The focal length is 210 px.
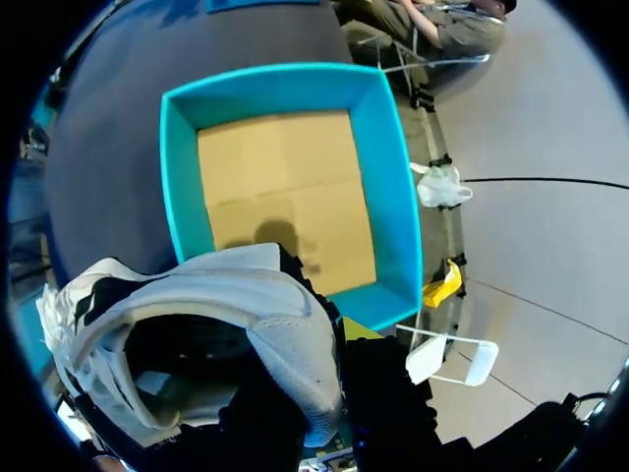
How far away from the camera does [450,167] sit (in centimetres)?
115.0

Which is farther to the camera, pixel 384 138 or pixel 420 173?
pixel 420 173

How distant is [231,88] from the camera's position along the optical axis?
19.1 centimetres

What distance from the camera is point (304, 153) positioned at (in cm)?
33.6

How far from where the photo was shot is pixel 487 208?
42.77 inches

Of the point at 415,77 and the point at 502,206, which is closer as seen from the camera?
the point at 502,206

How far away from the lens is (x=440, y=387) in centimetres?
150.2

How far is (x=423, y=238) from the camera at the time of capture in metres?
1.414

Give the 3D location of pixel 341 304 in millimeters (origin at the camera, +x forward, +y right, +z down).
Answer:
(351, 23, 109)

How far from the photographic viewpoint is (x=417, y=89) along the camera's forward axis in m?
1.131

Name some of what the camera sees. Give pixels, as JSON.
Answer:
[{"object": "white shoe", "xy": [246, 316]}]

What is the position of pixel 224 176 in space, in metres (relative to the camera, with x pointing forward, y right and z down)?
(0.304, -0.174, -0.110)

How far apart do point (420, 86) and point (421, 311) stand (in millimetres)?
1823

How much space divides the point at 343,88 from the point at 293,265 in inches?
11.20

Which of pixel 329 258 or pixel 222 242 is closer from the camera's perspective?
pixel 222 242

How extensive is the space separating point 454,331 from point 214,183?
7.609 ft

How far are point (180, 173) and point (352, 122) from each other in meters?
0.304

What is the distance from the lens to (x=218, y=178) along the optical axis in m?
0.302
